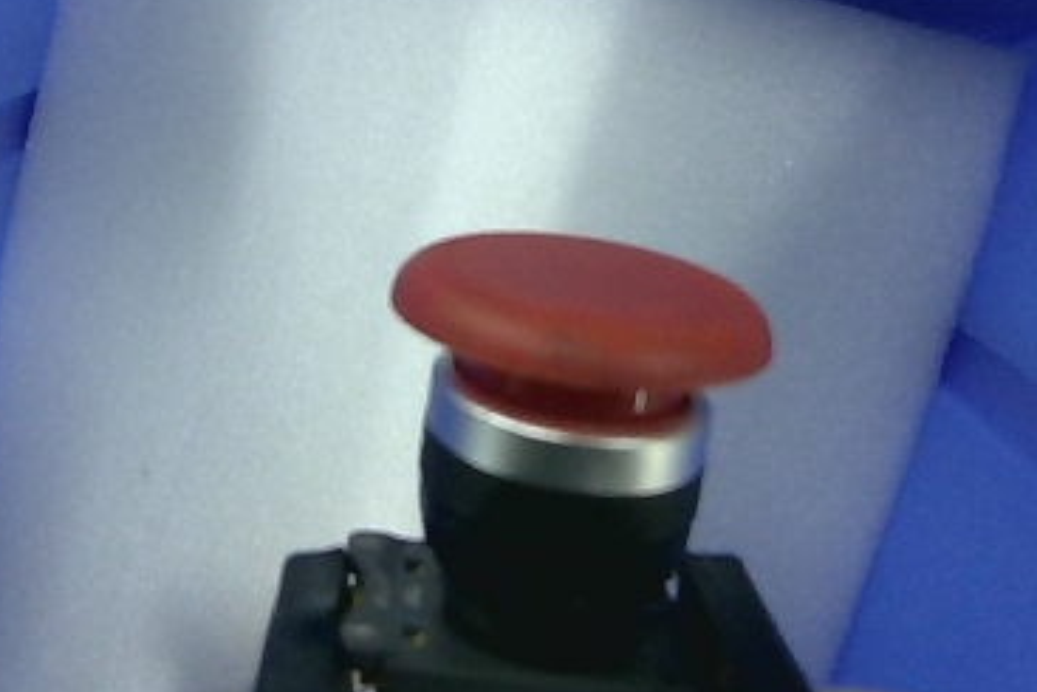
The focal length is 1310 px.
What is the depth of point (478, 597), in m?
0.132
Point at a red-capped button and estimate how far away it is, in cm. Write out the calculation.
Position in the image: (575, 331)
Opposite edges: (394, 298), (761, 366)
Size in the image = √((761 − 394)² + (366 − 298)²) = 373 px
Physical size ≈ 3.8 cm
Distance from the camera = focal length × physical size / size in the image = 1310 × 3.8 / 373 = 13.3 cm
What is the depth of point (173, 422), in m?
0.245
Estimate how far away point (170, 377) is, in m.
0.244
